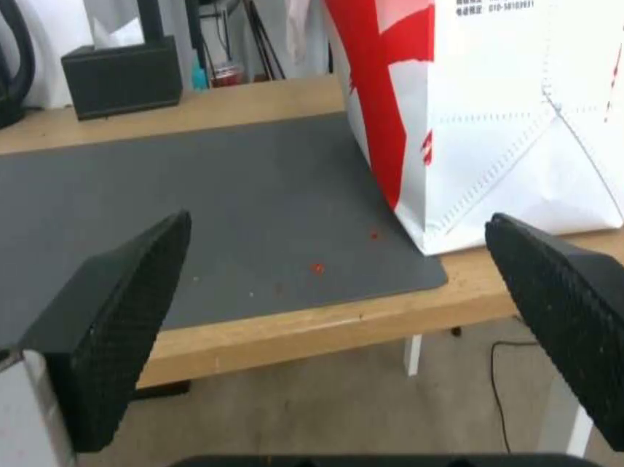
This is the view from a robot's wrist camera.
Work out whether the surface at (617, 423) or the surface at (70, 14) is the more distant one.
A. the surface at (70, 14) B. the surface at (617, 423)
A. the surface at (70, 14)
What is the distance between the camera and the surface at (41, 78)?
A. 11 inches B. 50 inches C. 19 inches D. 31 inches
D. 31 inches
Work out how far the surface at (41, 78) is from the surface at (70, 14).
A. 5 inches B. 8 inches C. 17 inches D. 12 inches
A. 5 inches
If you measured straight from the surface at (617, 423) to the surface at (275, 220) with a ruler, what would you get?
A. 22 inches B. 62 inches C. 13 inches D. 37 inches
C. 13 inches
